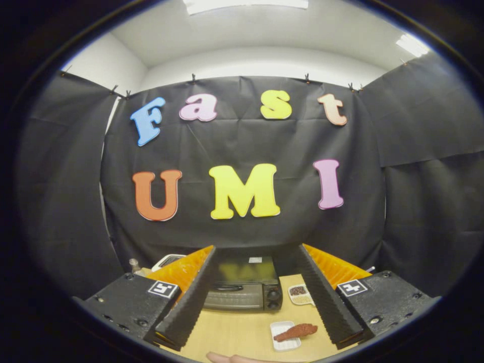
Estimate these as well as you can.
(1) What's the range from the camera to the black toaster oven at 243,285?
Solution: I'd say 379 millimeters.
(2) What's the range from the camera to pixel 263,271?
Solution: I'd say 463 millimeters.
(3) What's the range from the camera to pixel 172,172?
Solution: I'd say 812 millimeters.
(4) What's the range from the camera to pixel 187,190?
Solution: I'd say 801 millimeters.
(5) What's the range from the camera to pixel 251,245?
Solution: I'd say 750 millimeters.
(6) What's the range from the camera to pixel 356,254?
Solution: I'd say 708 millimeters.
